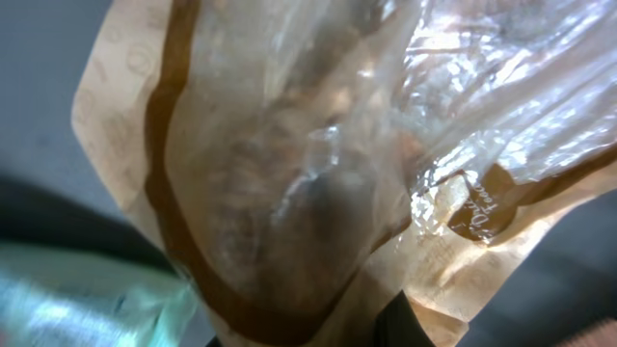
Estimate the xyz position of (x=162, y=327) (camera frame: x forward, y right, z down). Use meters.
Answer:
(0.096, -0.046, 0.047)

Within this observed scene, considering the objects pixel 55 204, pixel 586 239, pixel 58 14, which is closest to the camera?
pixel 58 14

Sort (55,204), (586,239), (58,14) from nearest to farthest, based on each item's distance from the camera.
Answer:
(58,14) < (55,204) < (586,239)

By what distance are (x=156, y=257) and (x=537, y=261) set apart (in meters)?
0.14

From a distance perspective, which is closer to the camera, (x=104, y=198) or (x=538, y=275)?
(x=104, y=198)

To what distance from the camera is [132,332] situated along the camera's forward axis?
0.09m

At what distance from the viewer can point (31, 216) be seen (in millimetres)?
94

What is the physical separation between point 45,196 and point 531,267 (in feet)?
0.56

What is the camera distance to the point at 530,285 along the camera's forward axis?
0.401 ft

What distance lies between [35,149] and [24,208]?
2.0 centimetres

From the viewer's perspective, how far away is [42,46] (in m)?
0.08

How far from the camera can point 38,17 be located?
7.3 cm

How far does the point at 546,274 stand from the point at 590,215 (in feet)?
0.09

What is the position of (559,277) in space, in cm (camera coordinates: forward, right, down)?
(12.1, 9.7, 4.0)

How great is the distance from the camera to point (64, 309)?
0.280 feet

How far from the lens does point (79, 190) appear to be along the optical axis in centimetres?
9.4

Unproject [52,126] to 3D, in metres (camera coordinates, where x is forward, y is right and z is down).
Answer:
(0.085, -0.070, -0.013)

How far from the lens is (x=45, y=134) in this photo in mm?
85

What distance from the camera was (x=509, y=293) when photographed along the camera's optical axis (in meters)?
0.12

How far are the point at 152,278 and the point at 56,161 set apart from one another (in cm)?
4.4

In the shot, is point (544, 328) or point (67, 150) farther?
point (544, 328)

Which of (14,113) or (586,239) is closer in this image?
(14,113)

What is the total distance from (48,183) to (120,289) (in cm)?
3.8
